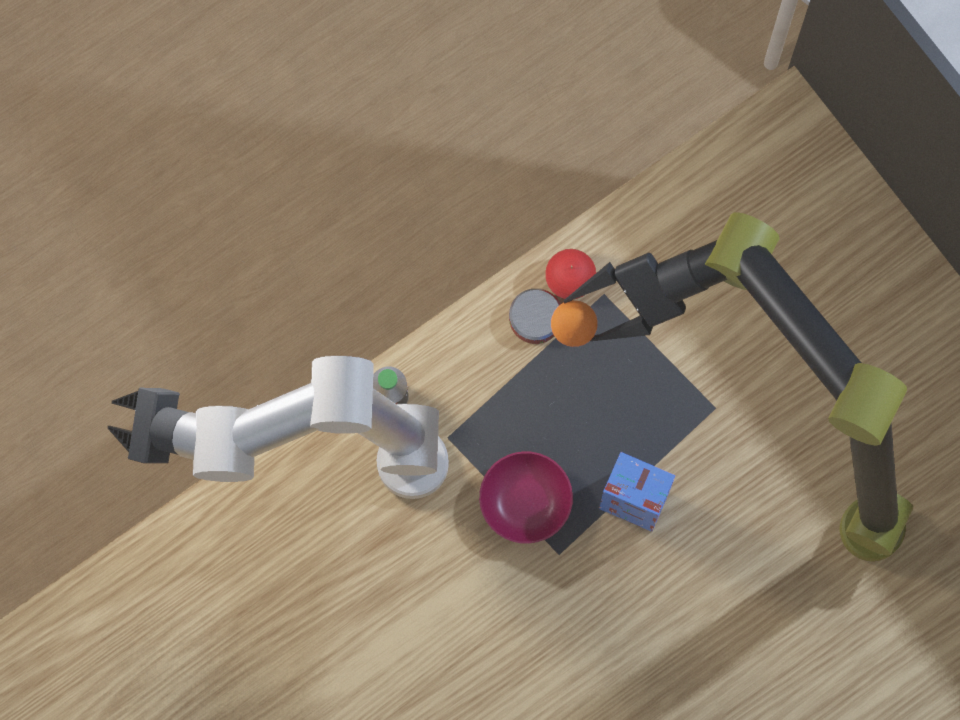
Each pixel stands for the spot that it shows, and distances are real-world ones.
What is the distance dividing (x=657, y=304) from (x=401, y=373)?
0.511 m

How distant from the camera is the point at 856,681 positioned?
13.856 feet

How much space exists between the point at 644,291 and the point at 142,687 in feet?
3.361

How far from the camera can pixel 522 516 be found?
427.9 cm

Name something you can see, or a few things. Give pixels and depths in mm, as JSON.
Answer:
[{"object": "bottle", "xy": [391, 384], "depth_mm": 4192}, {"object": "box", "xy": [636, 491], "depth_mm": 4136}]

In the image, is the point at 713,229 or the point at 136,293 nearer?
the point at 713,229

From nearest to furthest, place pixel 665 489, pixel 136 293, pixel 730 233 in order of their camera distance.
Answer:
pixel 730 233 < pixel 665 489 < pixel 136 293

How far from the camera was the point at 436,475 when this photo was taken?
13.985ft

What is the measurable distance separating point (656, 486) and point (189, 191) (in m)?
1.498

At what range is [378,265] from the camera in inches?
206.22

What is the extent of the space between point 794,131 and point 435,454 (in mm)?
840

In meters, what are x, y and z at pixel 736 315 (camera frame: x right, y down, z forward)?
(0.410, -0.071, 4.356)

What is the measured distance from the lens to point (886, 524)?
13.462 ft

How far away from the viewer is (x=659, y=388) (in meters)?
4.329

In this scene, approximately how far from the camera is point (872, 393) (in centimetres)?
357.1

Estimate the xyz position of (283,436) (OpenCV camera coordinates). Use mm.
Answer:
(-275, 107, 3816)

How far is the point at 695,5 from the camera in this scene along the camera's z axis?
5356 millimetres

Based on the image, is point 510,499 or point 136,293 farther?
point 136,293
